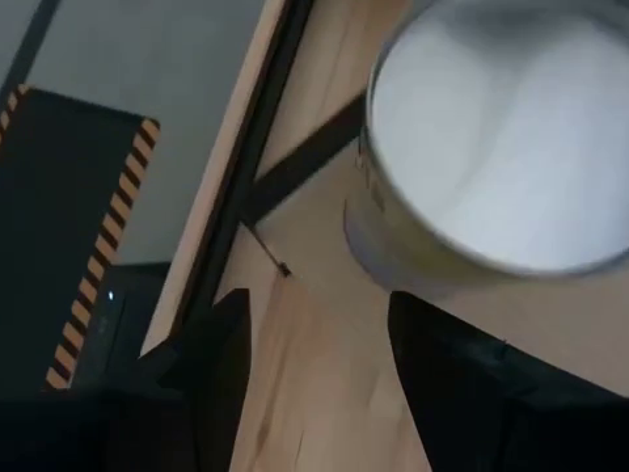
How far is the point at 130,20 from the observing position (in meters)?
1.328

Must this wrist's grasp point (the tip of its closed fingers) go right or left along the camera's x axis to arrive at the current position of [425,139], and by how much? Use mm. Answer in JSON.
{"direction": "right", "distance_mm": 18}

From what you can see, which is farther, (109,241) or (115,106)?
(115,106)

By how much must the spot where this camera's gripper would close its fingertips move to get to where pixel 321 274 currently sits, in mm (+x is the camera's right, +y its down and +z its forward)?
(-1, -4, 66)

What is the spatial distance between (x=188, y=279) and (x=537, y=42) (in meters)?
0.266

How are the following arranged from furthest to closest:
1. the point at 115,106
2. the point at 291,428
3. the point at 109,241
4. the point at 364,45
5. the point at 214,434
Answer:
the point at 115,106 > the point at 109,241 > the point at 364,45 > the point at 291,428 > the point at 214,434

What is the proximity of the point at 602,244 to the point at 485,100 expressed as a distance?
35 mm

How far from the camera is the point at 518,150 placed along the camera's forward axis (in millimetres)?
85

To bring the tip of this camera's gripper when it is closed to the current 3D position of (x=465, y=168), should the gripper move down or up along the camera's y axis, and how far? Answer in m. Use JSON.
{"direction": "up", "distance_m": 0.033}

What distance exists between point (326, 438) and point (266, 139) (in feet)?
0.752

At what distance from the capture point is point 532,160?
0.084 metres

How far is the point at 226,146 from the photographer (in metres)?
0.335

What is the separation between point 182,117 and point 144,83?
0.568 ft

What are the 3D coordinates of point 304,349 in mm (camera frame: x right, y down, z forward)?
(-8, 83, 310)

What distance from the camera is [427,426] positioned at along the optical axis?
8.5 cm

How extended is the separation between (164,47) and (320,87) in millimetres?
1162

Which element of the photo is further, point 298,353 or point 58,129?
point 58,129

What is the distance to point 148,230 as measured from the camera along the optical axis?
1189 millimetres

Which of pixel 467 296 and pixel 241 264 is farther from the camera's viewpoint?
pixel 241 264

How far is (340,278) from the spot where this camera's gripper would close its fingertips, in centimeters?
6.5

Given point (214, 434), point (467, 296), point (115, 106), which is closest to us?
point (214, 434)

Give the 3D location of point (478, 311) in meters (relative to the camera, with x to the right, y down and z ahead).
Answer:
(0.066, 0.030, 0.174)

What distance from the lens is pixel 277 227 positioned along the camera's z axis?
0.592 feet

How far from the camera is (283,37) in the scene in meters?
0.349

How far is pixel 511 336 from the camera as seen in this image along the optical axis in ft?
0.566

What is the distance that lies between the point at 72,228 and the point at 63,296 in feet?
0.641

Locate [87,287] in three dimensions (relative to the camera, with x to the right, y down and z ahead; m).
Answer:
(-0.637, 0.145, 1.145)
